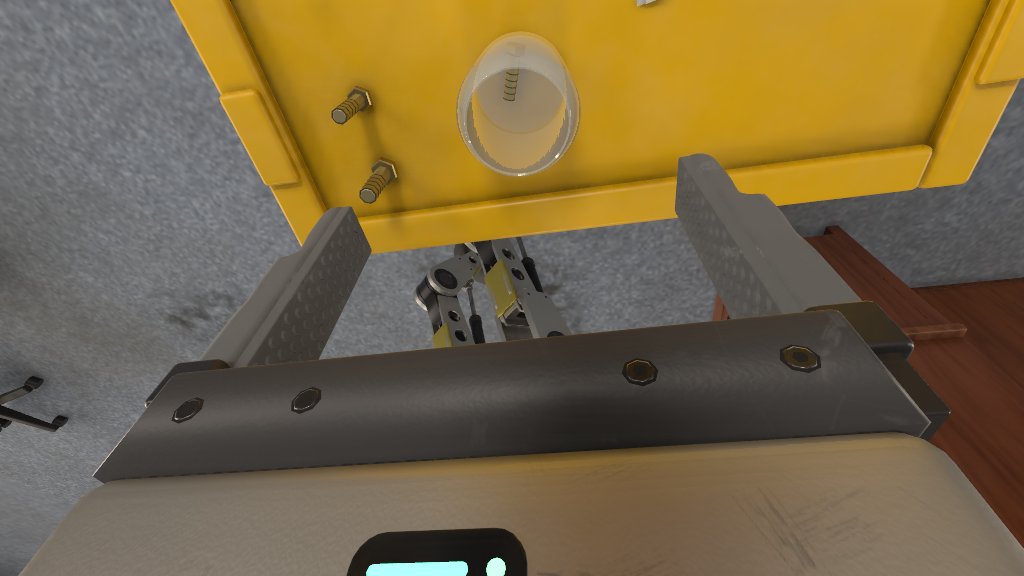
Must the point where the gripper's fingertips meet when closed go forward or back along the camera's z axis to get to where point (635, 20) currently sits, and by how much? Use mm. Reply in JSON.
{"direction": "forward", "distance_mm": 130}

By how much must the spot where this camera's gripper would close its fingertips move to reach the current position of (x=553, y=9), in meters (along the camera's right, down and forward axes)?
(0.027, -0.153, 0.128)

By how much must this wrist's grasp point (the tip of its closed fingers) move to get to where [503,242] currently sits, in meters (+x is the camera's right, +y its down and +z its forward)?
(-0.020, -0.078, 0.849)

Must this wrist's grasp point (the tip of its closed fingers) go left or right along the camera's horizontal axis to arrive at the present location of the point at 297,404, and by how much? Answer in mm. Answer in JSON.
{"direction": "left", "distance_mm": 33}

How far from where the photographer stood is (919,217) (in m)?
1.50

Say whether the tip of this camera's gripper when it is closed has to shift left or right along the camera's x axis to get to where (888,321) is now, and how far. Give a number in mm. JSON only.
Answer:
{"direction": "right", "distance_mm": 64}

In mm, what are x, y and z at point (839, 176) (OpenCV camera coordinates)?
(250, -85, 326)

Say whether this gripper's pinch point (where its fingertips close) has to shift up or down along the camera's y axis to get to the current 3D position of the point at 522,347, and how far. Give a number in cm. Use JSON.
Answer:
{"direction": "down", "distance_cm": 3.7}

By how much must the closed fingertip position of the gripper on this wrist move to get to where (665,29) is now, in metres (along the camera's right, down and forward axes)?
(0.102, -0.143, 0.133)

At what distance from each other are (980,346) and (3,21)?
3162mm

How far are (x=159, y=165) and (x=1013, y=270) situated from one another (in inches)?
123.08

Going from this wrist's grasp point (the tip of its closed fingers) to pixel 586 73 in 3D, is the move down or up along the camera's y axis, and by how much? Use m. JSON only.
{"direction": "up", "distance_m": 0.122}

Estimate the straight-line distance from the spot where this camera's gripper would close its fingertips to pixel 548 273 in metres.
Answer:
1.55

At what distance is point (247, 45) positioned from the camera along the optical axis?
0.29 meters

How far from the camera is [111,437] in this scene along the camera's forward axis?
2.52 meters

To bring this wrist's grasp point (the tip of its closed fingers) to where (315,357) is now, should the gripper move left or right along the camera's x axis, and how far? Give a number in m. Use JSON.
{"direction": "left", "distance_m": 0.055}

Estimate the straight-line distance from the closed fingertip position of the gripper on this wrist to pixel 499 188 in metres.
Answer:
0.21

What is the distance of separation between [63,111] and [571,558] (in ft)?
6.71

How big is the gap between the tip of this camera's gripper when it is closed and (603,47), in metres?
0.20

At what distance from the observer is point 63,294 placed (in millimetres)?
1847
